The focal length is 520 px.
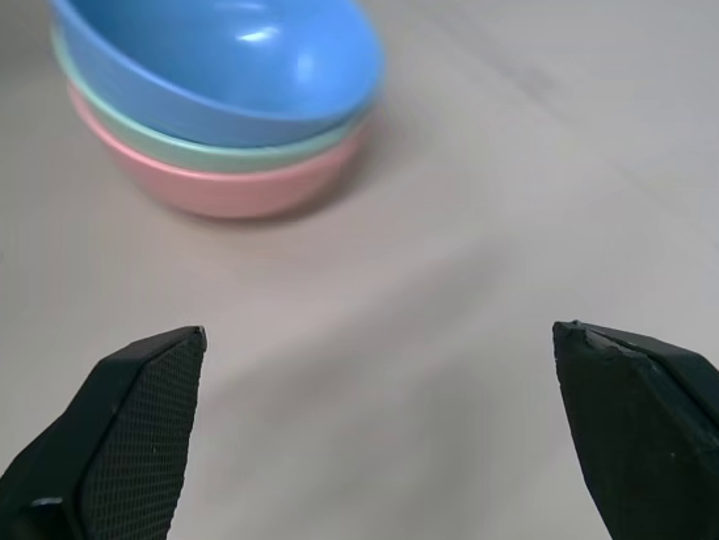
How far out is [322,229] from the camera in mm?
264

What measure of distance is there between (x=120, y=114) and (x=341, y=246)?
117 mm

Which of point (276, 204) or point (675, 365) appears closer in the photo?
point (675, 365)

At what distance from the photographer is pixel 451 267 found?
0.265 m

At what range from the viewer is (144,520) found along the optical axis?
0.069m

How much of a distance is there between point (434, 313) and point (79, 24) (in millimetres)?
184

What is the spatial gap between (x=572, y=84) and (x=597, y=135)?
0.167 feet

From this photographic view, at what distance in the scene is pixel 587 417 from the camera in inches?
3.47

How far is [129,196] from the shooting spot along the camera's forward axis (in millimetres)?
252

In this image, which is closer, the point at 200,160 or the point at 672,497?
the point at 672,497

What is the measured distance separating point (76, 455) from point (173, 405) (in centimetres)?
2.6

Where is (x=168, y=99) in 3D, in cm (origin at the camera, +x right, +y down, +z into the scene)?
(-6.7, -5.9, 17.8)

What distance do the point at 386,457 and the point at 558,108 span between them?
0.275 meters

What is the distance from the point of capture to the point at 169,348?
8.3cm

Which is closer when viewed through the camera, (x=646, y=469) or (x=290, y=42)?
(x=646, y=469)

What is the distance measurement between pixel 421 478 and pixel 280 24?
234 mm

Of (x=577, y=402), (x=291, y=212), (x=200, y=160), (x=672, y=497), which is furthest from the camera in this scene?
(x=291, y=212)

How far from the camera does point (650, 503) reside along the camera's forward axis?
7.0 centimetres

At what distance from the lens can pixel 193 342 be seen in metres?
0.094

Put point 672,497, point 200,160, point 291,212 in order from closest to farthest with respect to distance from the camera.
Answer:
point 672,497 < point 200,160 < point 291,212

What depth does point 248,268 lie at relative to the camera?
0.798 ft

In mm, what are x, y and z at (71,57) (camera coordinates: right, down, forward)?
(-109, -81, 191)

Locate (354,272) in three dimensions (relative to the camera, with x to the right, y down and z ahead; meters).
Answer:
(-0.002, 0.001, 0.253)
